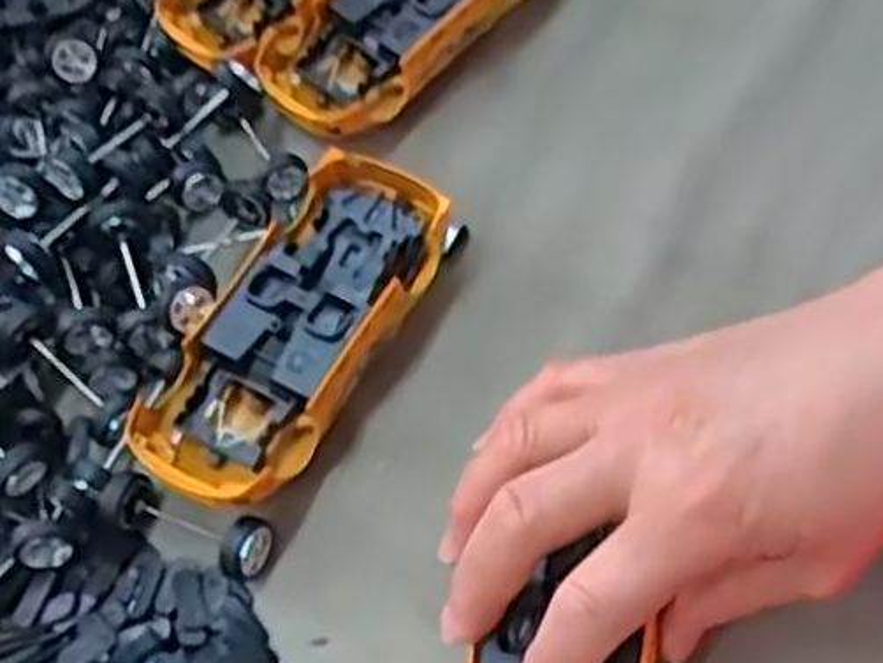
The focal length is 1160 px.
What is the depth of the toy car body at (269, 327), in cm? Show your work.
Opposite edges: (413, 174), (171, 492)
Physical size ≈ 13.4 cm
Apparent size = √((413 − 171)² + (492 − 174)²) = 400 px
Depth = focal length × physical size ÷ apparent size = 1160 × 13.4 ÷ 400 = 38.9 cm
